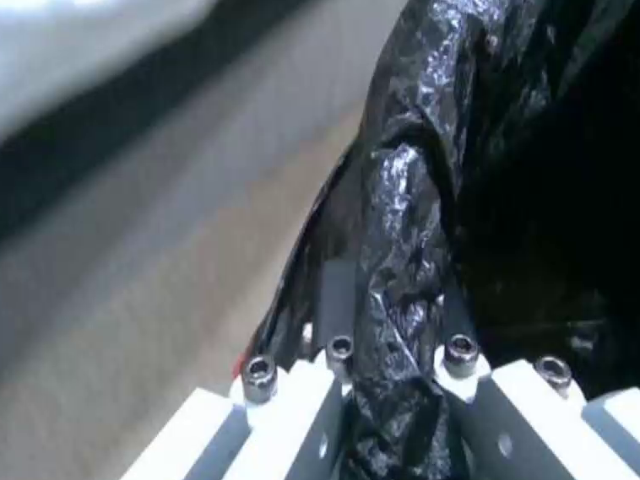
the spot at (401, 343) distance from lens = 4 inches
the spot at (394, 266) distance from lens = 4 inches
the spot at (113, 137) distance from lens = 13 inches
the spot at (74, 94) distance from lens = 10 inches
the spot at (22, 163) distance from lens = 11 inches
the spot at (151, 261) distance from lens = 20 inches
